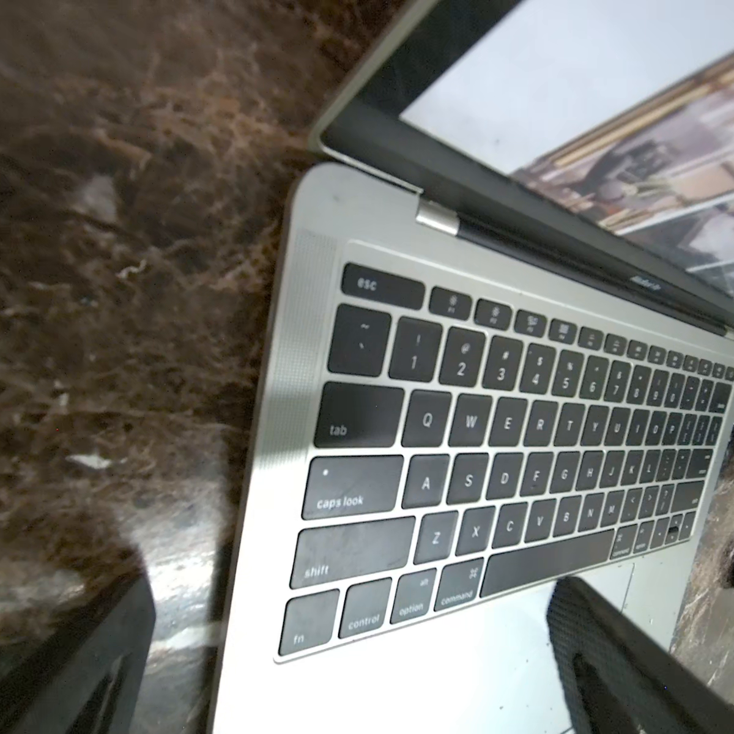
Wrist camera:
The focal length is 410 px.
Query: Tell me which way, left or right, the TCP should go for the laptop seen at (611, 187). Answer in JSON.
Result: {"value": "right"}
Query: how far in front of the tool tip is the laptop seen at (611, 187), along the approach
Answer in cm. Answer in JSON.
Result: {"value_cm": 4.4}
